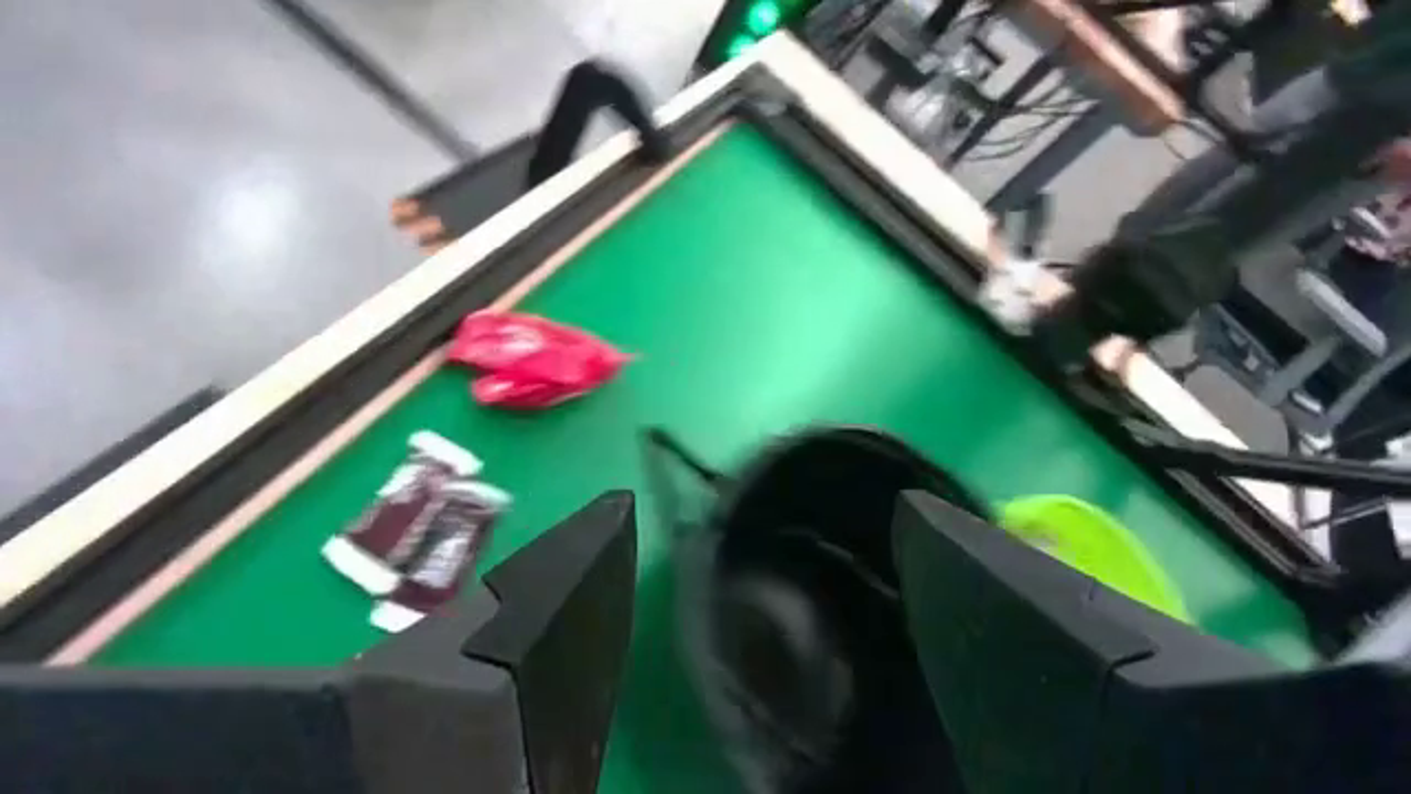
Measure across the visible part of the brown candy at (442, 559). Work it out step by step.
Actual size ≈ 2.5 cm
Edge pixels: (420, 547), (466, 573)
Size in the image = √((466 - 420)² + (573 - 547)²) = 53 px
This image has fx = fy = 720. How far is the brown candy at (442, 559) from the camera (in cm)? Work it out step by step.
Depth = focal length × actual size / size in the image = 720 × 2.5 / 53 = 34.0 cm
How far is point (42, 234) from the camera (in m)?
1.144
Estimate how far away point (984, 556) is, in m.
0.080
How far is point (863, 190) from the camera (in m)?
0.655
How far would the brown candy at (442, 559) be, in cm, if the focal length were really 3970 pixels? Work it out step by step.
Depth = focal length × actual size / size in the image = 3970 × 2.5 / 53 = 187.3 cm
